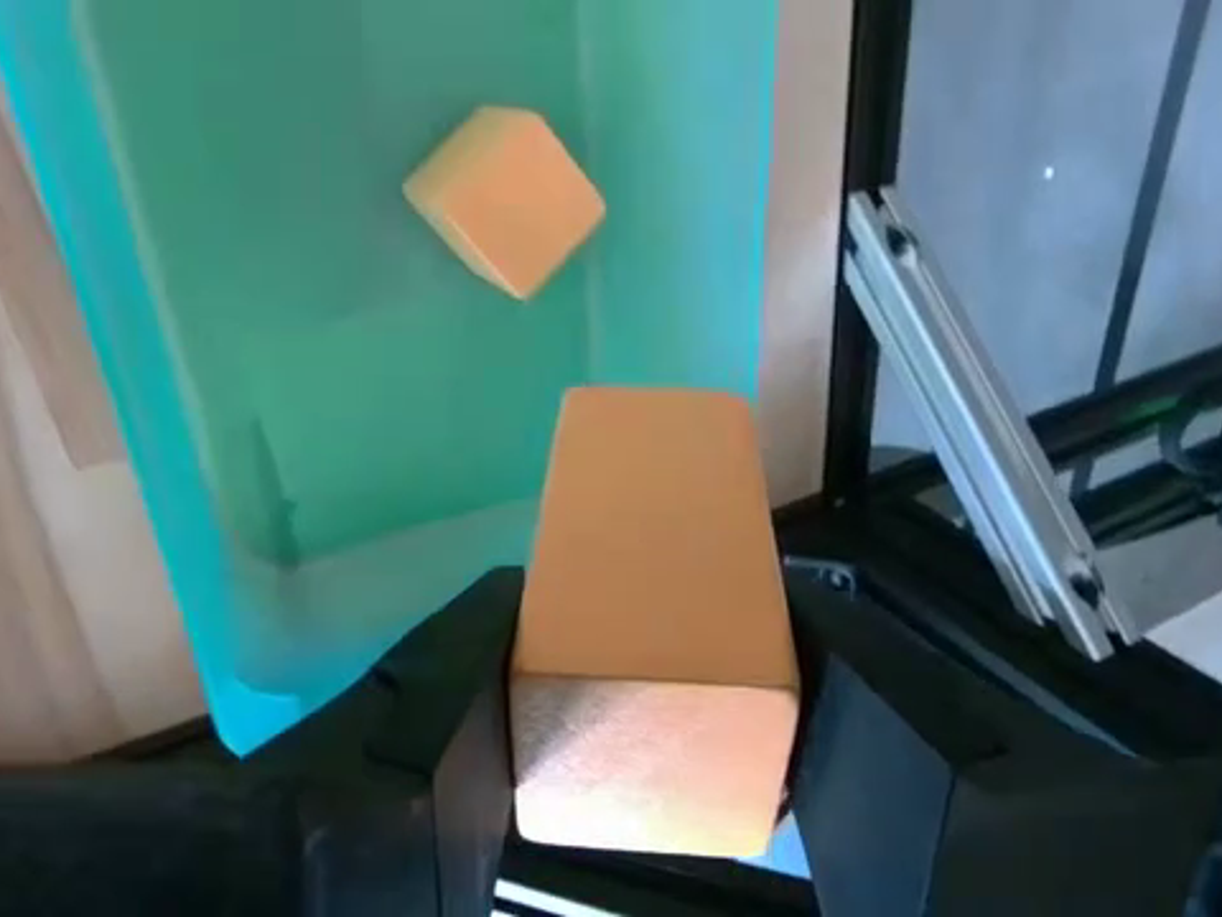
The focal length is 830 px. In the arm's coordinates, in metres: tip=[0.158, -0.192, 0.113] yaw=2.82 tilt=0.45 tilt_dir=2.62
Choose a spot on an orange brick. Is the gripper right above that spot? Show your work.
Orange brick: pixel (647, 551)
Spot straight below the gripper: (398, 349)
Offset right in the picture ≈ -0.005 m (measured in the arm's xy plane; from this camera angle, the point appears right of the landing spot)
Offset up in the picture ≈ 0.014 m (measured in the arm's xy plane; from this camera angle, the point appears below the landing spot)
Picture right, in the arm's axes = (cos(yaw), sin(yaw)) = (cos(2.82), sin(2.82)) = (-0.949, 0.316)
Picture up, in the arm's axes = (-sin(yaw), cos(yaw)) = (-0.316, -0.949)
Move = offset right × picture right + offset up × picture up = -0.005 × (-0.949, 0.316) + 0.014 × (-0.316, -0.949) = (0.000, -0.015) m
New position = tip + move = (0.158, -0.192) + (0.000, -0.015) = (0.158, -0.207) m
Distance to move = √(0.000² + (-0.015)²) = 0.015 m
Lined up (within 0.02 m)? 0.015 < 0.02, so yes
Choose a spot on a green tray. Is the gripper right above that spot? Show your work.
Green tray: pixel (337, 304)
Spot straight below the gripper: (398, 349)
Offset right in the picture ≈ -0.014 m
Offset up in the picture ≈ 0.013 m
Picture right, in the arm's axes = (cos(yaw), sin(yaw)) = (cos(2.82), sin(2.82)) = (-0.949, 0.316)
Picture up, in the arm's axes = (-sin(yaw), cos(yaw)) = (-0.316, -0.949)
Move = offset right × picture right + offset up × picture up = -0.014 × (-0.949, 0.316) + 0.013 × (-0.316, -0.949) = (0.009, -0.017) m
New position = tip + move = (0.158, -0.192) + (0.009, -0.017) = (0.167, -0.209) m
Distance to move = √(0.009² + (-0.017)²) = 0.019 m
Lined up (within 0.02 m)? 0.019 < 0.02, so yes
